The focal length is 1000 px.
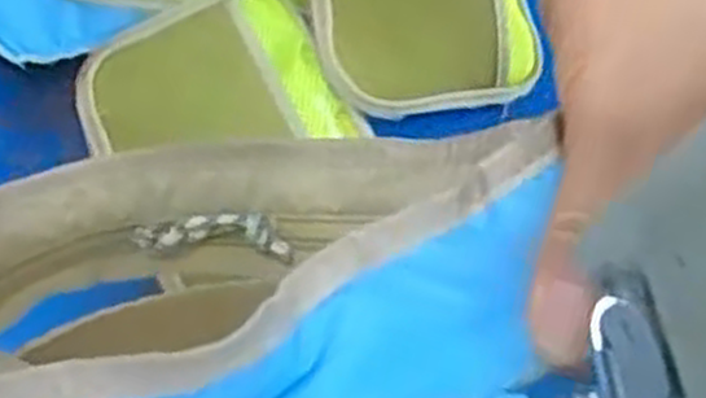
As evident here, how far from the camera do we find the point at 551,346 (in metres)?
0.257

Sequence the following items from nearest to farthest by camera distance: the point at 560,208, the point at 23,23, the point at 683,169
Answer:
the point at 683,169 < the point at 560,208 < the point at 23,23

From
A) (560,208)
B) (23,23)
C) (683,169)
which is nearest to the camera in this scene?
(683,169)

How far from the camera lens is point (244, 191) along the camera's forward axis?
38.1 cm

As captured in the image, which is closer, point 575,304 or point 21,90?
point 575,304

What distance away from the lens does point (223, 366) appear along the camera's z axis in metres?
0.228

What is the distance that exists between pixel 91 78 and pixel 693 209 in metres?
0.409

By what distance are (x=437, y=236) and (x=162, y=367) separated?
8.0 cm

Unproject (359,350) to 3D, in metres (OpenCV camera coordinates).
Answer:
(0.001, 0.037, 0.249)

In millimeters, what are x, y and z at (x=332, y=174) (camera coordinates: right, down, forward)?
(-8, -9, 377)

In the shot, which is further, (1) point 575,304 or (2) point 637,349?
(1) point 575,304

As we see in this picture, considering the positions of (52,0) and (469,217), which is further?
(52,0)

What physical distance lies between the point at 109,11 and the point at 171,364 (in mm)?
349

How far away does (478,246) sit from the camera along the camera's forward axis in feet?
0.877

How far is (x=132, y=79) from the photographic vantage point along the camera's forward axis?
21.23 inches

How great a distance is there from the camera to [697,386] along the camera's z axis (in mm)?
170

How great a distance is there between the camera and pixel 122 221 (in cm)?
38.3

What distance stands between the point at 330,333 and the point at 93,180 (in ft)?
0.534

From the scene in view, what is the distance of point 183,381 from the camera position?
224 mm

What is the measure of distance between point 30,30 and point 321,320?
330 mm

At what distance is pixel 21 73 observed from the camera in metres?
0.523

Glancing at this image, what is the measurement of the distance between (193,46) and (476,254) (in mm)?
323

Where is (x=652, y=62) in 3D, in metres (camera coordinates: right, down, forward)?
(0.066, -0.031, 0.239)
